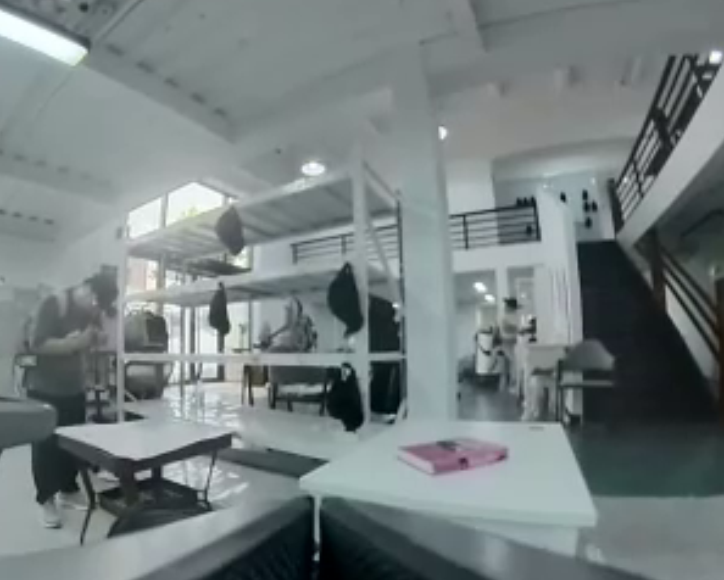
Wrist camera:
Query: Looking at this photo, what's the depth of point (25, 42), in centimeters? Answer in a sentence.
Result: Point (25, 42) has a depth from the camera of 120.1 centimeters.
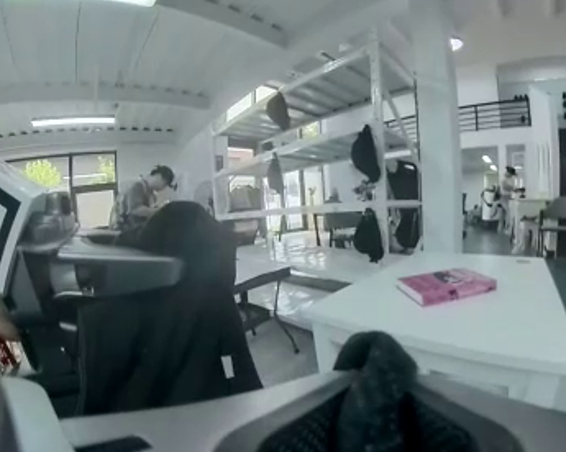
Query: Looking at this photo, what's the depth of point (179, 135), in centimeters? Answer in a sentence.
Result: Point (179, 135) has a depth from the camera of 533.7 centimeters.
